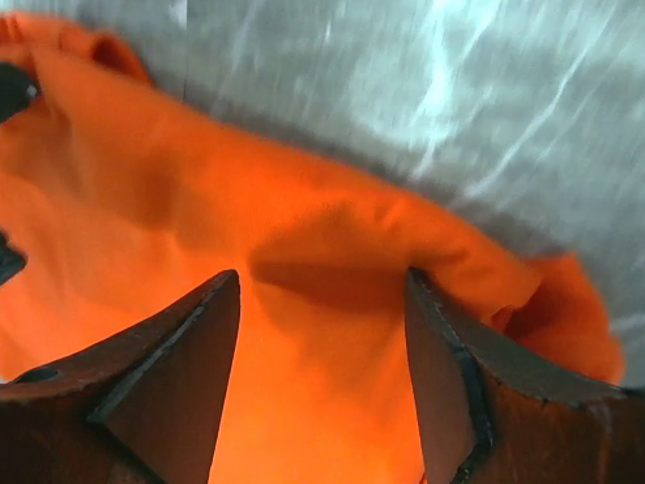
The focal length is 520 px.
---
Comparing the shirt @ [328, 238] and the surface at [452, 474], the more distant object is the shirt @ [328, 238].
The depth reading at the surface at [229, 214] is 6.0 inches.
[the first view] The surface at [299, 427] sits 7.2 inches from the camera.
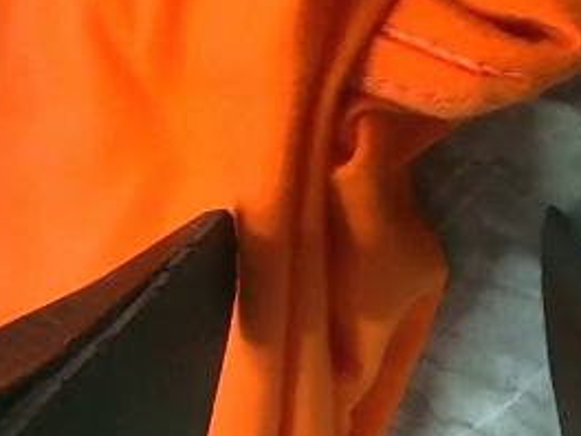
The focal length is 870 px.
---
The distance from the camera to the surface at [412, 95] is 4.8 inches.
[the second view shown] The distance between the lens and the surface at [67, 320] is 4.0 inches.
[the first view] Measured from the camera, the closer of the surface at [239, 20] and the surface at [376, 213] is the surface at [376, 213].
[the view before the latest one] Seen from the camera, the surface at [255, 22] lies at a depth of 6.0 inches.
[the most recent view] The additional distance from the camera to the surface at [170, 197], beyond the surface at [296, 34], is 2.1 inches.
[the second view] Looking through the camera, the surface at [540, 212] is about 5.8 inches away.
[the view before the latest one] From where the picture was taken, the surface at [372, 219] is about 5.3 inches away.
